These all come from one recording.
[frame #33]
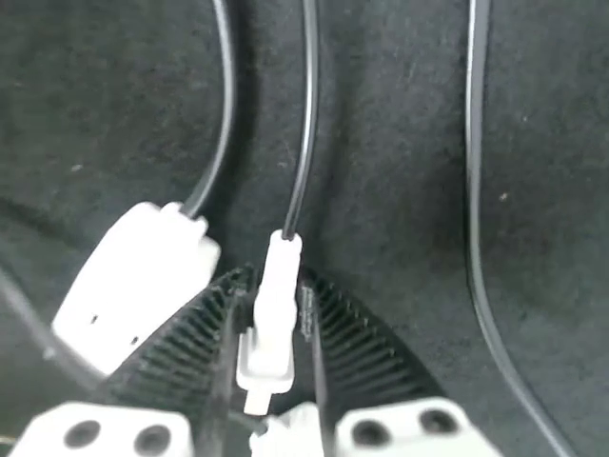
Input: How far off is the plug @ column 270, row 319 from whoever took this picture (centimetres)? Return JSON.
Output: {"value_cm": 11.7}
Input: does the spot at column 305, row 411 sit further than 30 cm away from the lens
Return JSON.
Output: {"value": false}
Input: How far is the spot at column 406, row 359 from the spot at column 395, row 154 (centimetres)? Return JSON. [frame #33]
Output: {"value_cm": 4.9}
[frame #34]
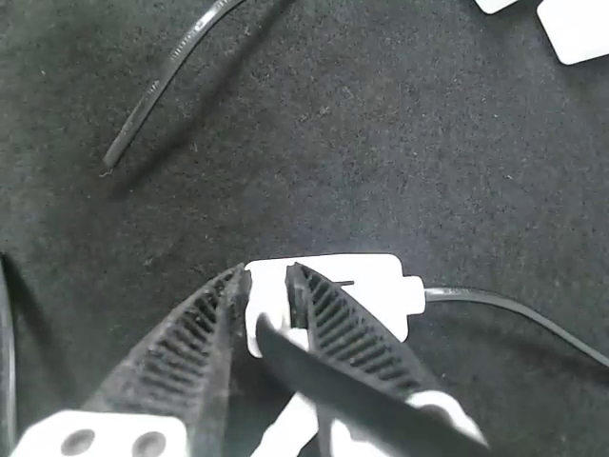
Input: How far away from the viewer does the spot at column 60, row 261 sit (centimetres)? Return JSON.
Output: {"value_cm": 14.1}
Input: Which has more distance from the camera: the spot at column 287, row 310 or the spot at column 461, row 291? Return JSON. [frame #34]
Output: {"value": "spot at column 461, row 291"}
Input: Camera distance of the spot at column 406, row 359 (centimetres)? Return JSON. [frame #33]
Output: {"value_cm": 9.3}
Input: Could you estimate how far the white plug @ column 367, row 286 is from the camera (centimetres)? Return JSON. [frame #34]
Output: {"value_cm": 13.3}
